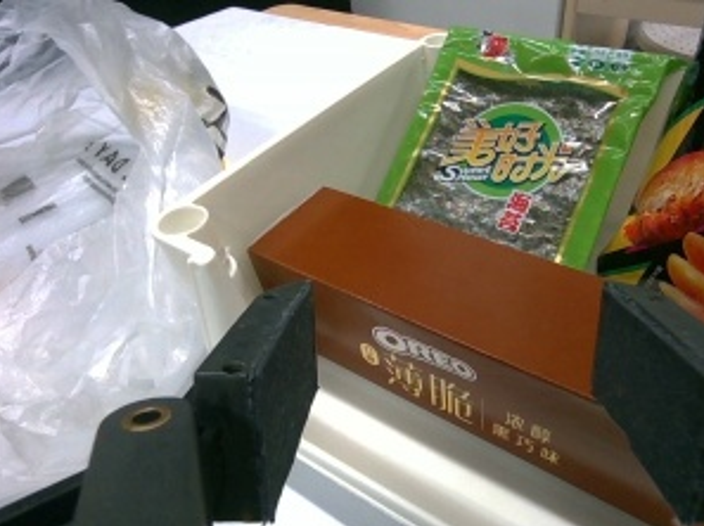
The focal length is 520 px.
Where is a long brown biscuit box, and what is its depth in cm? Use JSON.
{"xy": [458, 321], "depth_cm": 16.3}
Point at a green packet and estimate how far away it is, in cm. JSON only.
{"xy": [517, 143], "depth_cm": 23.6}
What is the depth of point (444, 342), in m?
0.16
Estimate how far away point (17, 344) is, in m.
0.17
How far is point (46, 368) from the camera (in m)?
0.18
